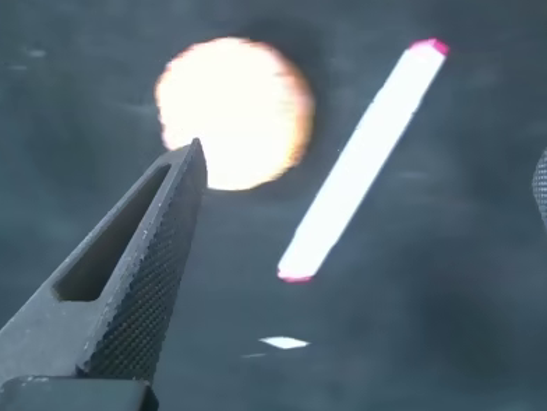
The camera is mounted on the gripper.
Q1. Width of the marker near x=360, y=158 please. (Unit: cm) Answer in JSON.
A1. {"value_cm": 2.4}

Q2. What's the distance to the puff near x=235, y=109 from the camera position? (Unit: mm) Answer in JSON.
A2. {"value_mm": 234}

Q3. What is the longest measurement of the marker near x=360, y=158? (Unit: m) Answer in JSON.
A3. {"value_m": 0.166}

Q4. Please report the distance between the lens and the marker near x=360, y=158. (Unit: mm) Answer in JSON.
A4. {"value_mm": 253}

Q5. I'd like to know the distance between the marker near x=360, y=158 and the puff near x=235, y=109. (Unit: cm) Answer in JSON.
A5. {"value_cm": 7.3}

